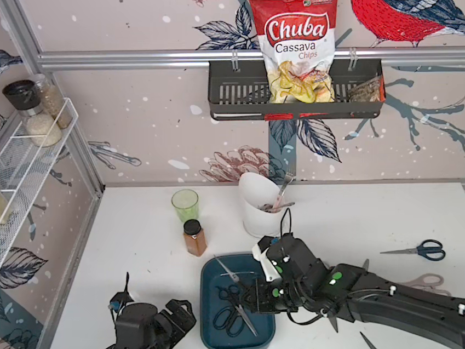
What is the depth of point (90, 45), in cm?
93.1
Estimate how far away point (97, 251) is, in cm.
108.5
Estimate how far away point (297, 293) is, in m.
0.681
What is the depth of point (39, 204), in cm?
99.4
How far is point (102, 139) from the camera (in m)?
1.152
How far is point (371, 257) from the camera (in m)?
1.056
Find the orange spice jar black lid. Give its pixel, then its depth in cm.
(196, 242), 102.8 cm
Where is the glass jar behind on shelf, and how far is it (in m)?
(52, 99), 0.862 m
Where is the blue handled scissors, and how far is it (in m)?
(432, 249), 1.070 m
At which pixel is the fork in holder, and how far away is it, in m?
(278, 206), 1.056 m
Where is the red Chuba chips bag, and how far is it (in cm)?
(298, 50), 83.9 cm
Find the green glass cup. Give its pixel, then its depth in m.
(187, 202), 1.107 m
